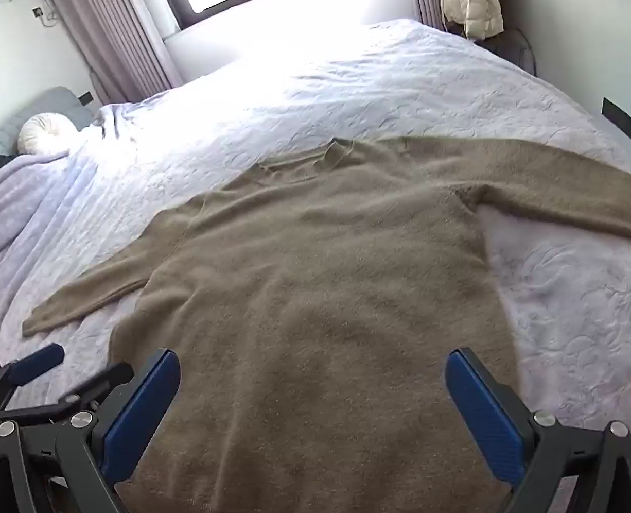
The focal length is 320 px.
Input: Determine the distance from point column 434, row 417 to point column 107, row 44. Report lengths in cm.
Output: 251.0 centimeters
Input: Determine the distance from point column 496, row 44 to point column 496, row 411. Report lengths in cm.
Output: 200.5 centimeters
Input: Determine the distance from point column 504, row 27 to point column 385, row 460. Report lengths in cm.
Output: 206.4 centimeters
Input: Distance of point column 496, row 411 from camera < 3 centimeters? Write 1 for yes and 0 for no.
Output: 0
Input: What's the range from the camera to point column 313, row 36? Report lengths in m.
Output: 1.604 meters
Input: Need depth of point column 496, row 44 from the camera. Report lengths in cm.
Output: 128.7 centimeters
